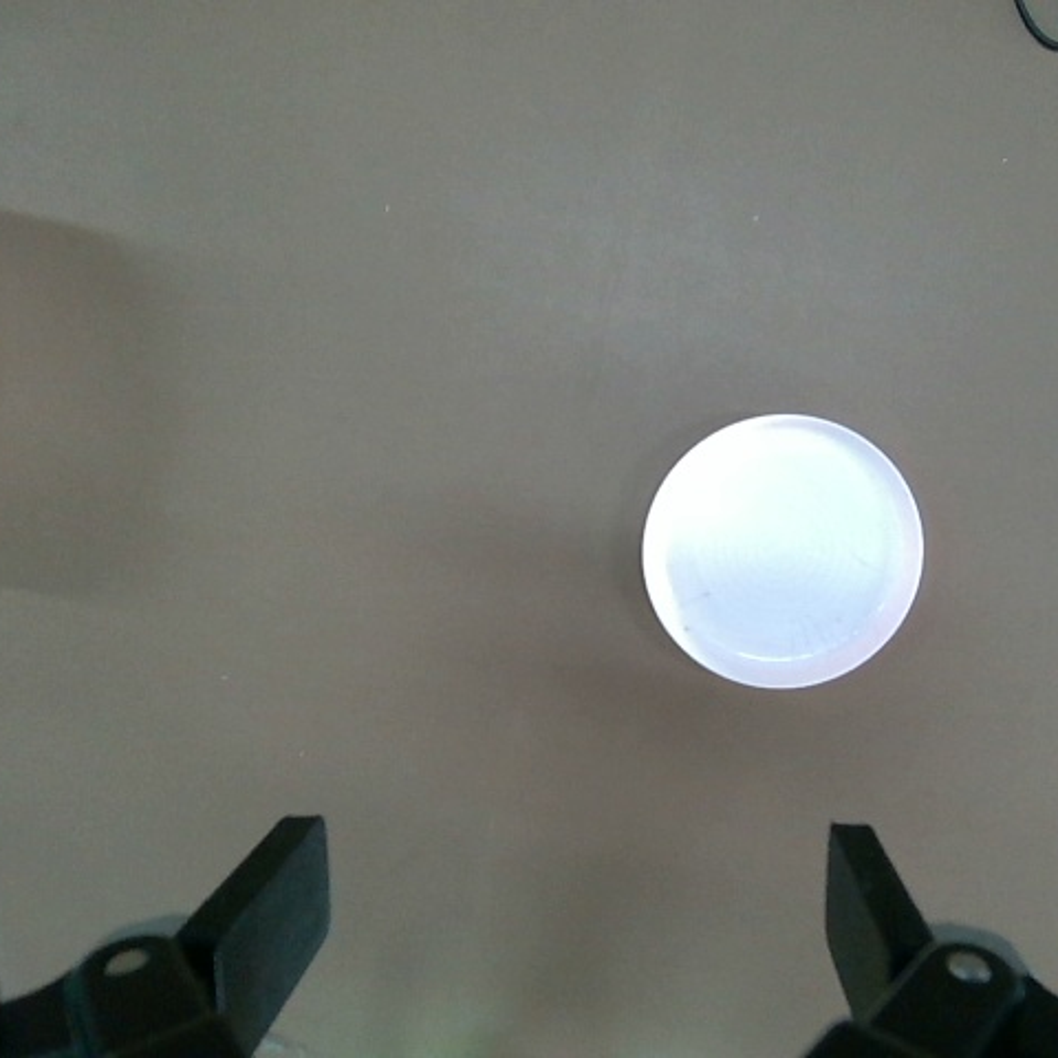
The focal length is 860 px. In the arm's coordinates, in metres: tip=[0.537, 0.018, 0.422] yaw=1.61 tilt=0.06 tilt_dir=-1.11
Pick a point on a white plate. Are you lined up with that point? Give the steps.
White plate: at (781, 541)
Where the gripper would land: (651, 538)
Error right in the picture ≈ 0.087 m
Error up in the picture ≈ -0.004 m
Picture right, in the arm's axes = (cos(yaw), sin(yaw)) = (cos(1.61), sin(1.61)) = (-0.039, 0.999)
Picture up, in the arm's axes = (-sin(yaw), cos(yaw)) = (-0.999, -0.039)
Move = error right * picture right + error up * picture up = 0.087 * (-0.039, 0.999) + (-0.004) * (-0.999, -0.039) = (0.001, 0.087) m
Goal = tip + move = (0.537, 0.018) + (0.001, 0.087) = (0.538, 0.105) m
Distance to move = sqrt(0.001^2 + 0.087^2) = 0.087 m
Lined up (within 0.02 m)? 0.087 >= 0.02, so no
